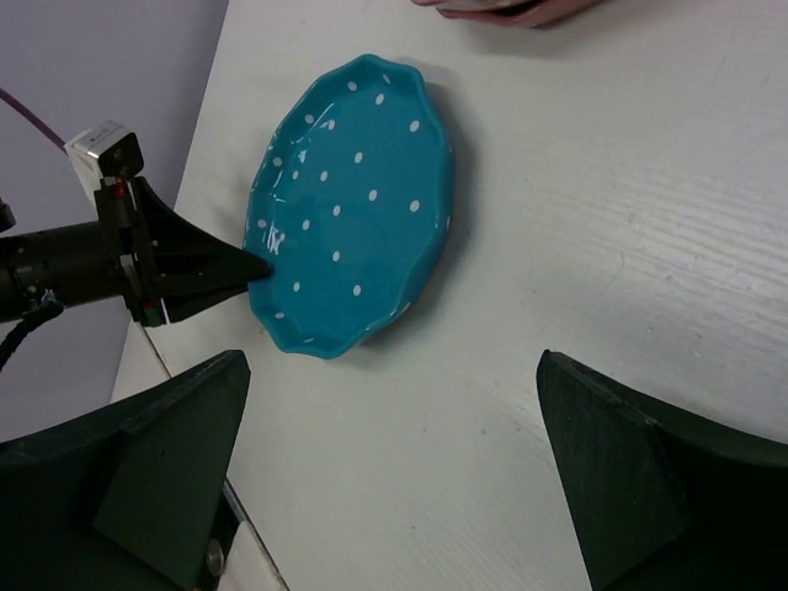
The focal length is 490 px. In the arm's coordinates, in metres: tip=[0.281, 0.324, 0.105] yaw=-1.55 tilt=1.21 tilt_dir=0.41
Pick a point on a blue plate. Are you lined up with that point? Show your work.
Blue plate: at (350, 211)
Where the gripper would land if lowered straight down: (553, 368)
Offset right in the image ≈ -0.126 m
Offset up in the image ≈ 0.105 m
Image right, in the arm's axes = (cos(yaw), sin(yaw)) = (cos(-1.55), sin(-1.55)) = (0.021, -1.000)
Image up, in the arm's axes = (-sin(yaw), cos(yaw)) = (1.000, 0.021)
Move = offset right * image right + offset up * image up = -0.126 * (0.021, -1.000) + 0.105 * (1.000, 0.021) = (0.102, 0.128) m
Goal = tip + move = (0.281, 0.324) + (0.102, 0.128) = (0.383, 0.452) m
Length of the move = sqrt(0.102^2 + 0.128^2) = 0.164 m
Lined up (within 0.02 m)? 0.164 >= 0.02, so no
